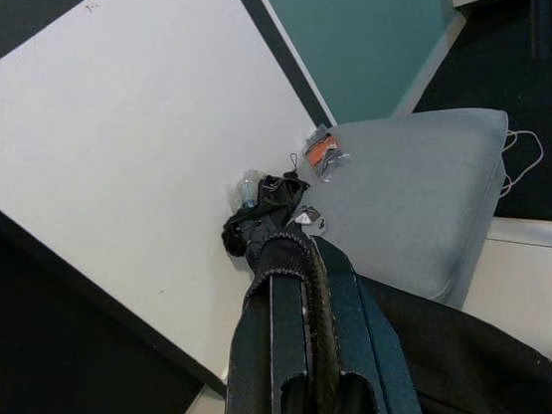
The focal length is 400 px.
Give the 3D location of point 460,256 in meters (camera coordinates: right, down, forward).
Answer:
(0.351, 0.093, 0.777)

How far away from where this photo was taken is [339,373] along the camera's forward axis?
6.6cm

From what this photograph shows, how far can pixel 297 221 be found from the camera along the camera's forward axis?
0.99 m

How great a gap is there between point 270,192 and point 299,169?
0.14 meters

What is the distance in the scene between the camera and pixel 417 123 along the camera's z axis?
1.03 meters

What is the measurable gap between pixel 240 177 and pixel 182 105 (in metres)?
0.25

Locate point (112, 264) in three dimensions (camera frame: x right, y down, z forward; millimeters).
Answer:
(-372, 129, 917)

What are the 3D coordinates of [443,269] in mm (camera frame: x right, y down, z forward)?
(308, 114, 752)

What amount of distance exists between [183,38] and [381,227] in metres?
0.65

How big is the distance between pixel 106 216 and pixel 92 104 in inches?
9.65

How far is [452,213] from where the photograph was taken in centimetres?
80.4

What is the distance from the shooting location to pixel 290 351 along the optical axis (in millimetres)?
67

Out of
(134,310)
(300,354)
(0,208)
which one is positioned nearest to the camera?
(300,354)

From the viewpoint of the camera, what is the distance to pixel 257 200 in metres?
1.06

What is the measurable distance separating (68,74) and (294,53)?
65.8 centimetres

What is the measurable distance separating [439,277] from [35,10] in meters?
0.93

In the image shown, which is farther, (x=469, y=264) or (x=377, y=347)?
(x=469, y=264)

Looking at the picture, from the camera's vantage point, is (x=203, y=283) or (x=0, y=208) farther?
(x=203, y=283)

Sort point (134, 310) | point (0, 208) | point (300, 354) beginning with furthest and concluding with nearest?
point (134, 310) → point (0, 208) → point (300, 354)

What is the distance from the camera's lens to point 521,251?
104.6 centimetres

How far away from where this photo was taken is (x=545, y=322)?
90.5 cm

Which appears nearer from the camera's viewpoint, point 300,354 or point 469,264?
point 300,354

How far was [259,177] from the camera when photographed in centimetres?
109.6
